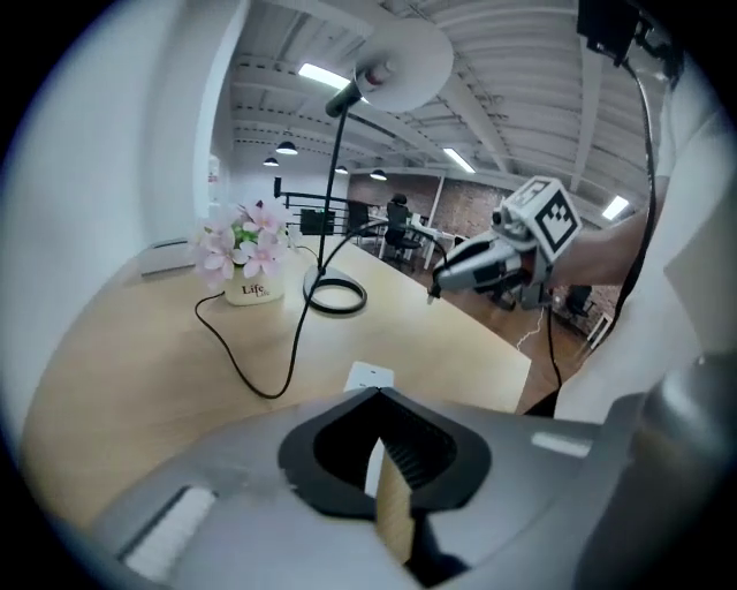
(1) In terms of depth, which comes first from the camera: point 318,240 or point 259,224? Tell me briefly.
Solution: Looks like point 259,224.
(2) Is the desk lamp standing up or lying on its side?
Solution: The desk lamp is standing upright on the table.
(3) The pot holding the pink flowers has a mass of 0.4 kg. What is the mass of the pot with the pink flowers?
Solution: 0.4 kg
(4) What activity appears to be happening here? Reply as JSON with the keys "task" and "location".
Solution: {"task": "handling a black cable with a gripper", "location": "at a wooden table in an office"}
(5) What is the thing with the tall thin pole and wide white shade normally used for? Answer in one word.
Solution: Lighting
(6) For this image, determine the depth of the strip at 372,377. Tell me briefly.
Solution: About 21 cm from the camera.
